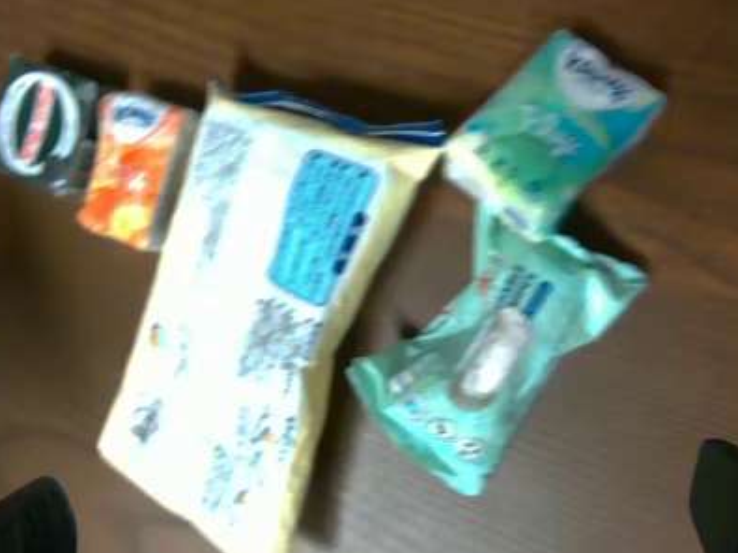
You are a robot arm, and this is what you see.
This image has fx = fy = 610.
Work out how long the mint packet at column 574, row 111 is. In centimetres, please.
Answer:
7.3cm
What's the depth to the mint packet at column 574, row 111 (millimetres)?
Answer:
228mm
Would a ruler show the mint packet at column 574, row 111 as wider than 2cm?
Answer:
Yes
